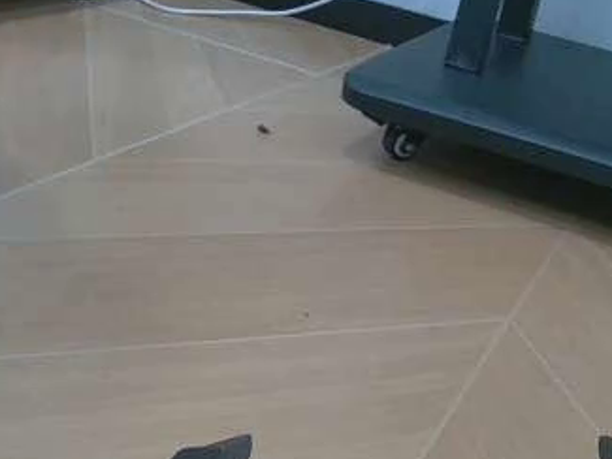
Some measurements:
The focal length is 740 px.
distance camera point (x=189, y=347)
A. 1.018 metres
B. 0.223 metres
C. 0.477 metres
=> C.
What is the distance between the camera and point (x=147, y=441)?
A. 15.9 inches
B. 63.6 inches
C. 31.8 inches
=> A.
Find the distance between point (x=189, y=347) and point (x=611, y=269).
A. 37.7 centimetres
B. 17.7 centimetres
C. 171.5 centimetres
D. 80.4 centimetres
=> A.
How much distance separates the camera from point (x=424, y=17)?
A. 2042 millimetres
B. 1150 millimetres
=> B.
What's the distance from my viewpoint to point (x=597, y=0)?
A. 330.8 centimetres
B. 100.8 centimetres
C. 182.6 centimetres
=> B.
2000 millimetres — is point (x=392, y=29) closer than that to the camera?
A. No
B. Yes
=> B.
